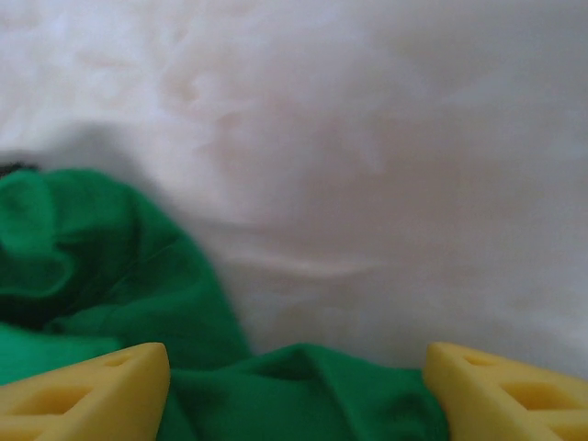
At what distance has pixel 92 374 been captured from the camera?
0.238ft

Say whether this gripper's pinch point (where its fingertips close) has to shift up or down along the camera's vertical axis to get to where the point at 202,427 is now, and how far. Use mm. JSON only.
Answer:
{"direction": "down", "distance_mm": 19}

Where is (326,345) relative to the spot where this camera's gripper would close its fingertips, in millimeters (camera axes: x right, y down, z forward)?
(11, 7, 33)

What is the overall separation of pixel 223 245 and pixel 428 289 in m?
0.07

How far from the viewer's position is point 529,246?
0.367ft

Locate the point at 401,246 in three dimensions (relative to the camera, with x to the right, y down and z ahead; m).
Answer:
(0.035, 0.007, 0.119)

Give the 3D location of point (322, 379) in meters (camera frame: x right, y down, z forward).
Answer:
(0.007, 0.042, 0.097)

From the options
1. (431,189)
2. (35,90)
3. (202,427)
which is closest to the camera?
(202,427)

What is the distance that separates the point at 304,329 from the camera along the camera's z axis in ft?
0.42

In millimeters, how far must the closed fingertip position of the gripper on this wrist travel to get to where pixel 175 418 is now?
35

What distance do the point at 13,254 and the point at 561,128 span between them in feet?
0.57

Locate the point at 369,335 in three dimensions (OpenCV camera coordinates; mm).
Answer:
(26, 38, 123)

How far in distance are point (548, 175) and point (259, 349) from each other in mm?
111

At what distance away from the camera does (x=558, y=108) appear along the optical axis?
0.352 feet

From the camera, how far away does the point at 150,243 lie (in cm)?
12.7

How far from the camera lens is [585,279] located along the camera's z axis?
4.33 inches

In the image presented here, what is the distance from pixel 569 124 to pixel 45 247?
16.6 cm

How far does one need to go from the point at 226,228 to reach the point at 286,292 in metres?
0.03

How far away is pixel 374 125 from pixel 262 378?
84mm

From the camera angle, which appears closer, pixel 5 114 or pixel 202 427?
pixel 202 427

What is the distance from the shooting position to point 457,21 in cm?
11.0

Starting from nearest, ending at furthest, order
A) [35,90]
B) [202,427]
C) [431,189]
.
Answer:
[202,427]
[431,189]
[35,90]

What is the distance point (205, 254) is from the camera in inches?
5.17

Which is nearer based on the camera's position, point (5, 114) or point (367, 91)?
point (367, 91)

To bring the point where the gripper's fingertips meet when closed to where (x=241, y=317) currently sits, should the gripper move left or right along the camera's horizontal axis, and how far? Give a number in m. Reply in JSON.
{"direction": "left", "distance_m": 0.020}

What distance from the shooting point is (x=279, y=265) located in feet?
0.42

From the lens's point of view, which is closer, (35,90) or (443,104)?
(443,104)
